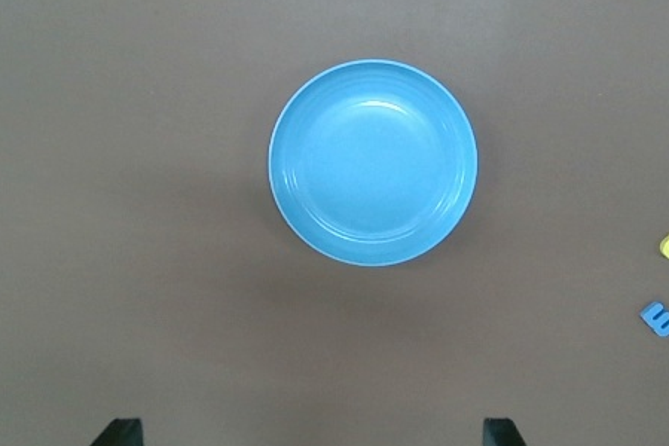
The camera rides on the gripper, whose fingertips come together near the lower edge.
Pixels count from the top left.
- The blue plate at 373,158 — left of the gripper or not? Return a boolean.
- false
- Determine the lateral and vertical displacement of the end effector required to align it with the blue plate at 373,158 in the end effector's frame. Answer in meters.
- 0.032 m to the right, 0.080 m up
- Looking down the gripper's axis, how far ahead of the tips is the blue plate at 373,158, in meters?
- 0.405 m
